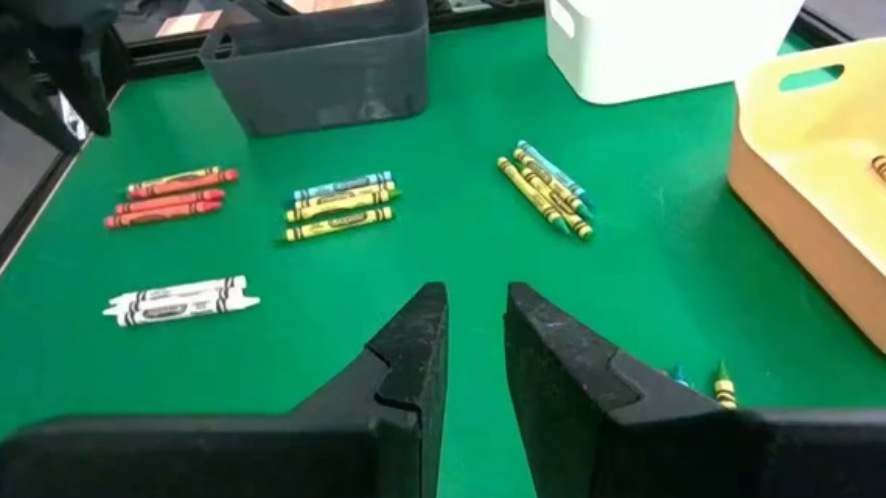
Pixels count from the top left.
Input: left or right of the gripper, the red-orange crayon at pixel (176, 212)?
Output: Left
Input: The orange tray at pixel (810, 133) - right of the hand or not?
Output: Yes
Input: how far ahead of the gripper tips is the yellow crayon at pixel (372, 215) along its axis
Give it in meters.
Output: About 0.256 m
Input: For this frame, decide whether the end effector is aligned with the yellow crayon at pixel (372, 215) to within 0.05 m.
Output: No
Input: The orange tray at pixel (810, 133) is how far from the camera in meters?
Output: About 0.361 m
Input: Along the approach direction, how far must the gripper still advance to reach the red-orange crayon at pixel (176, 212) in meters?
Output: About 0.284 m
